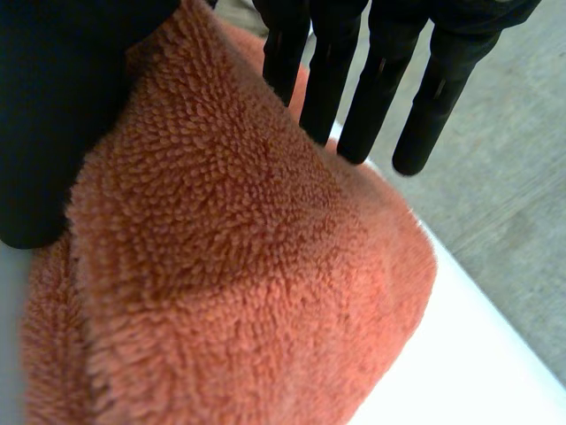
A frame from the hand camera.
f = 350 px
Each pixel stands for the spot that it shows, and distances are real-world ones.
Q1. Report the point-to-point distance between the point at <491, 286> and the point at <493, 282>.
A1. 0.8 cm.

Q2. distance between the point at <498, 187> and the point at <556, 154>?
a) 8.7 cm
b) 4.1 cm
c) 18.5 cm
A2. a

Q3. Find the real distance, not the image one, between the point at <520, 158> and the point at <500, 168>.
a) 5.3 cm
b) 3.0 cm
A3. b

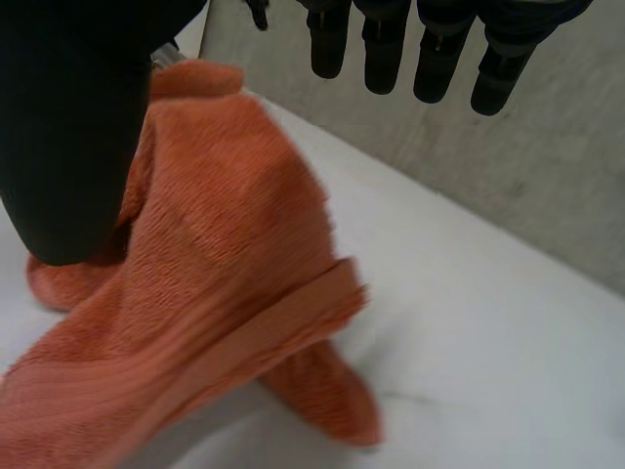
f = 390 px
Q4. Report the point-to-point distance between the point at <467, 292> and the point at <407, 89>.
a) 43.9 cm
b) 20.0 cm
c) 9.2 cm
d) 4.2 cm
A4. a

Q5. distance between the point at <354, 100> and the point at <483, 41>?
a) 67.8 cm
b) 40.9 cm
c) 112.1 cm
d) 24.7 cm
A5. d

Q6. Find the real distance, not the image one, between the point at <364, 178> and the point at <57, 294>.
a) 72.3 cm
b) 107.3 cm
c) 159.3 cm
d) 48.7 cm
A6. d

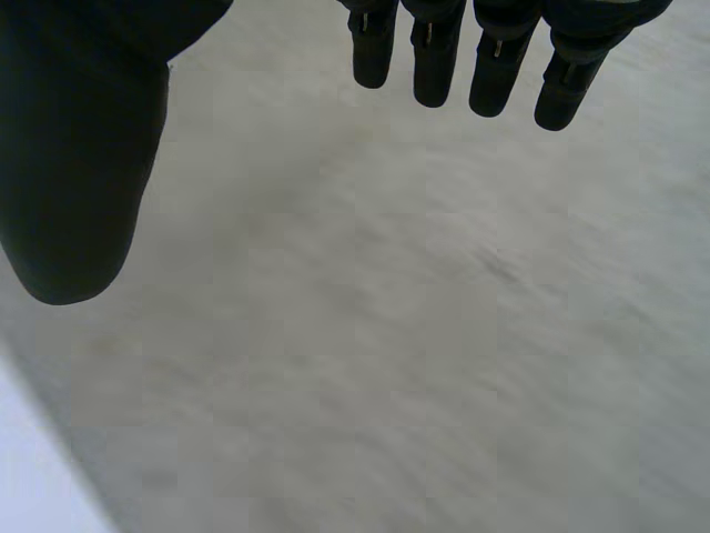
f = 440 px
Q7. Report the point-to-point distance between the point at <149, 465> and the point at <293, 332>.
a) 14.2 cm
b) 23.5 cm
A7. b

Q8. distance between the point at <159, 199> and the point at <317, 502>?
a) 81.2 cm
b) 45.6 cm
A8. b

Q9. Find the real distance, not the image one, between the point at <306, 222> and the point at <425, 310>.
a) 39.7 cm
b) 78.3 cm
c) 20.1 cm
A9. c

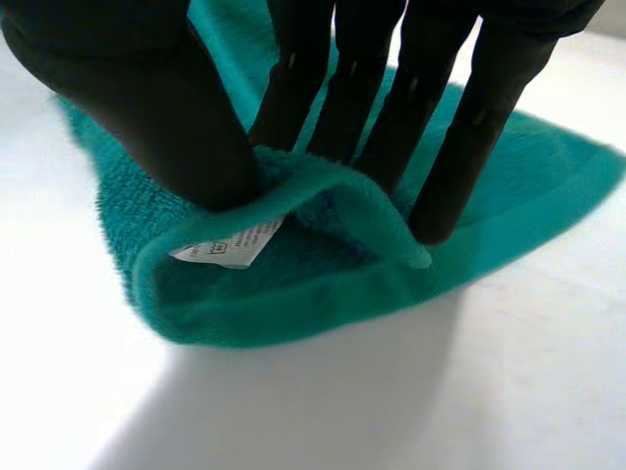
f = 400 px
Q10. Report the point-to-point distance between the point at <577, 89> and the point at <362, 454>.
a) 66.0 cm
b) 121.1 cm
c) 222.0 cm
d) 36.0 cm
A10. d

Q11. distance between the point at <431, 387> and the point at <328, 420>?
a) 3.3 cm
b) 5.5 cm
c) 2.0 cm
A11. a

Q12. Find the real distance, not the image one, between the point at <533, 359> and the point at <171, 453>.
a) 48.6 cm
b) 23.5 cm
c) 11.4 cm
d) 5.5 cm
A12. c

